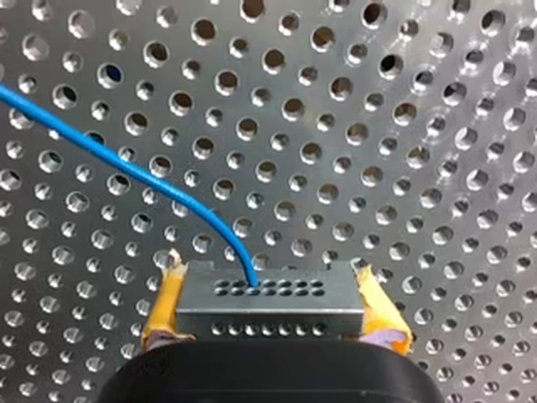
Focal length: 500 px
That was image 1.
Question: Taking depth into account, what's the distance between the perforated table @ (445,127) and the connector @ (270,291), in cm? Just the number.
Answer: 13.1

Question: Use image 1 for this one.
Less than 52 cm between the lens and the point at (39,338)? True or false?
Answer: True

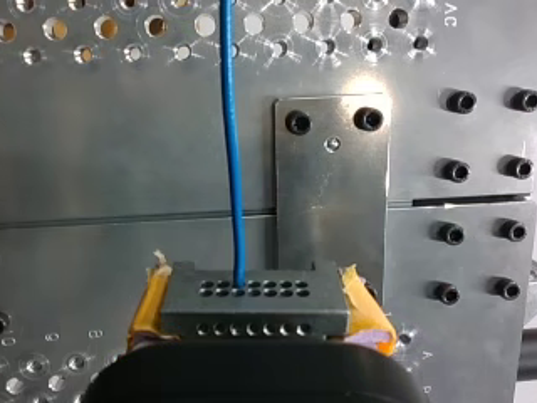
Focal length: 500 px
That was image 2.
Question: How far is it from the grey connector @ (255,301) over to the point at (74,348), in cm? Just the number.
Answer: 15.9

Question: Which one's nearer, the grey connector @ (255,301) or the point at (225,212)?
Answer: grey connector @ (255,301)

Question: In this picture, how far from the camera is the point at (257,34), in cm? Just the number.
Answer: 21.0

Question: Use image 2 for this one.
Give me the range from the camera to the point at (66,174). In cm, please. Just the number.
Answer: 21.4

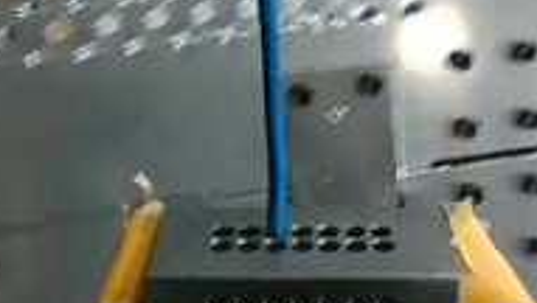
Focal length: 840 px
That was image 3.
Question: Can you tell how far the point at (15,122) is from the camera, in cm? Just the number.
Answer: 35.2

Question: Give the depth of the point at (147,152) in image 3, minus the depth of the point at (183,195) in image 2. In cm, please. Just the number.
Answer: 13.8

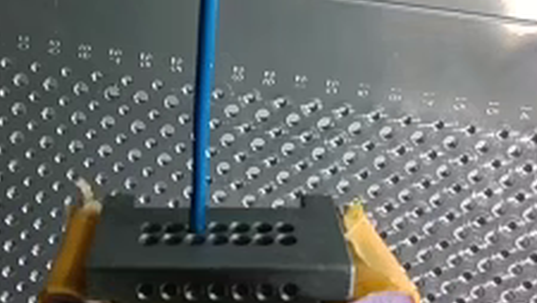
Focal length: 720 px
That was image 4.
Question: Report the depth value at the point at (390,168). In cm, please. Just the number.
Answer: 47.5

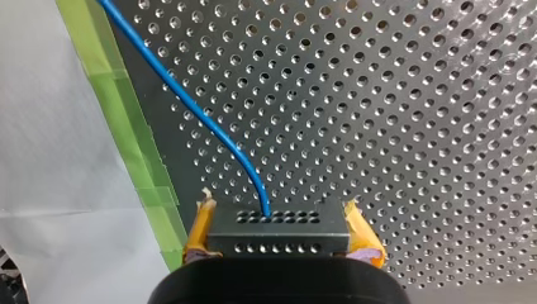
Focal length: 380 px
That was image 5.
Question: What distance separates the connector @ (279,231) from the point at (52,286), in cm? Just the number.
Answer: 55.9

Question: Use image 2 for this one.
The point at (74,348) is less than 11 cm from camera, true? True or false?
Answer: False

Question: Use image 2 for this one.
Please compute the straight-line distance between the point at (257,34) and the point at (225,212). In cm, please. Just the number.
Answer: 7.7

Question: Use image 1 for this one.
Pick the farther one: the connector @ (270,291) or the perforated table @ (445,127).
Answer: perforated table

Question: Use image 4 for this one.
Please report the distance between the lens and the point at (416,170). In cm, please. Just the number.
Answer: 47.6

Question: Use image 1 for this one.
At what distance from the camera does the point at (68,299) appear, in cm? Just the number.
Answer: 23.6

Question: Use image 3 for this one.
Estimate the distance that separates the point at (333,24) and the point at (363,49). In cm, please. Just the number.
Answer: 1.8

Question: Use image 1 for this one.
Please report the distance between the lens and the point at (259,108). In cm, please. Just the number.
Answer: 20.3

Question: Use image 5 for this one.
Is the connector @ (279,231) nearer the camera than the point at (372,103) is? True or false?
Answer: True

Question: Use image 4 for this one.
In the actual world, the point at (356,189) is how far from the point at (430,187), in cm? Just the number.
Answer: 4.7

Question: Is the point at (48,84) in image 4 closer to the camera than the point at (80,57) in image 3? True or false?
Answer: False

